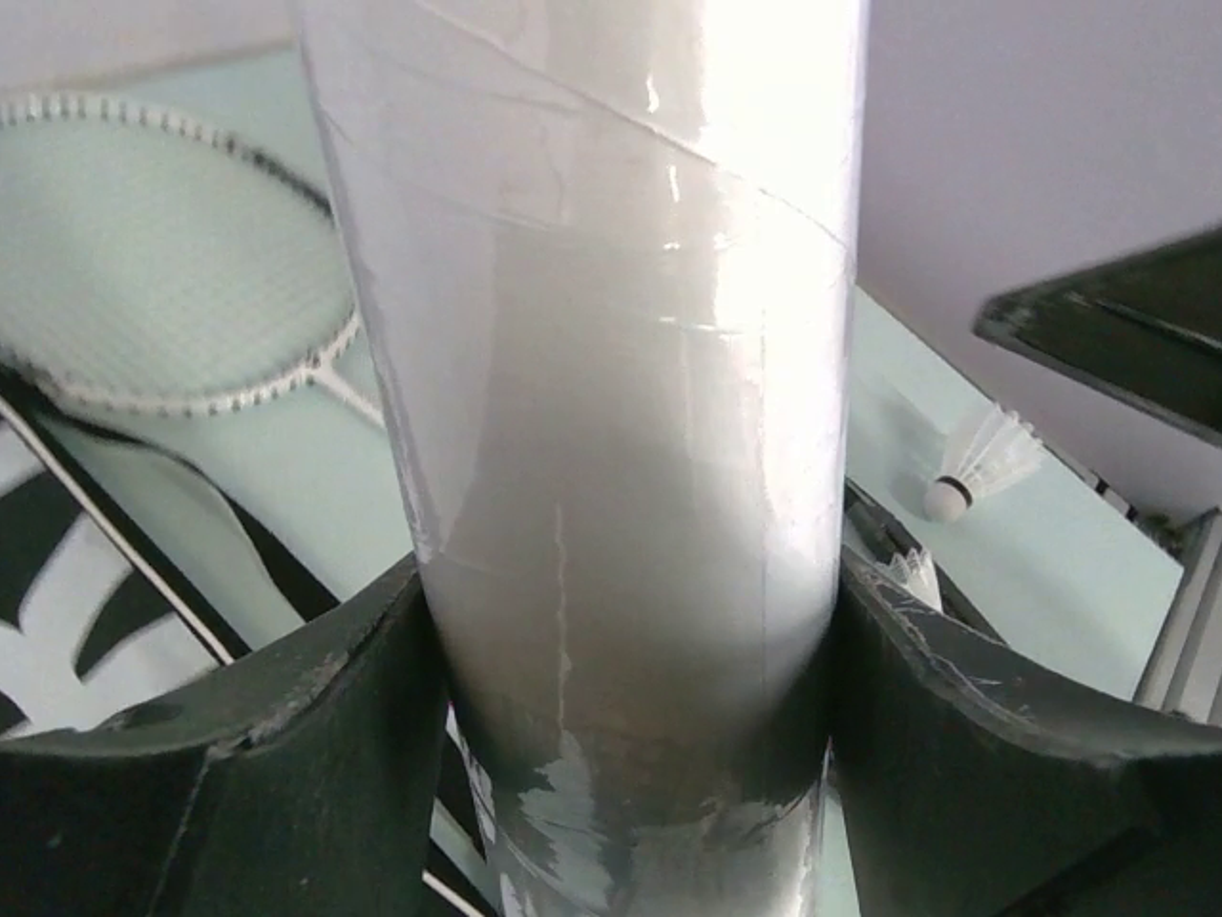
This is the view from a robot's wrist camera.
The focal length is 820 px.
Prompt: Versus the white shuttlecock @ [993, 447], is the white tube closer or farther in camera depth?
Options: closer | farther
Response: closer

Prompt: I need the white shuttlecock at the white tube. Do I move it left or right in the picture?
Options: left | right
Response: left

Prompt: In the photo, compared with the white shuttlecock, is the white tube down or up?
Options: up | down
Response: up

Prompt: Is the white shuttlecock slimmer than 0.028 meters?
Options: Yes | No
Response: No

